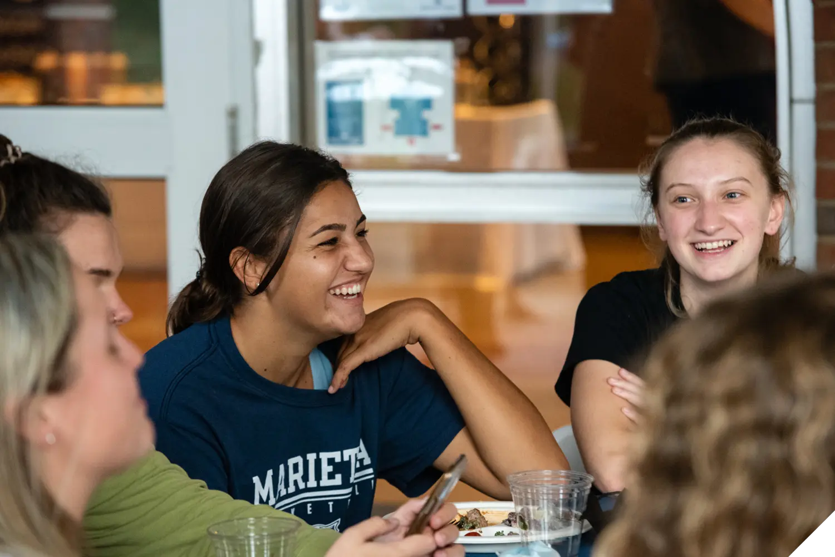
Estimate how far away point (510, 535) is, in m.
4.171
